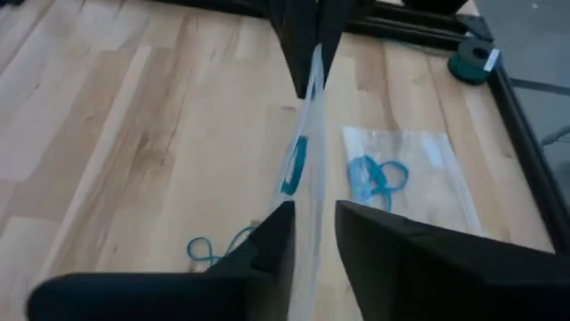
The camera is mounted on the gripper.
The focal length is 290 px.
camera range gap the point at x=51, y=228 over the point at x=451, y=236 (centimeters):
20.3
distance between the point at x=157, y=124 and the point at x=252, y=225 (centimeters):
16.3
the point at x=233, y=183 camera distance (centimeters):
31.3
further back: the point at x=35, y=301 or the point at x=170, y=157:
point at x=170, y=157
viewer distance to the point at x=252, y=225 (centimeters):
29.5
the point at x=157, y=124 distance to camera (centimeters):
33.4
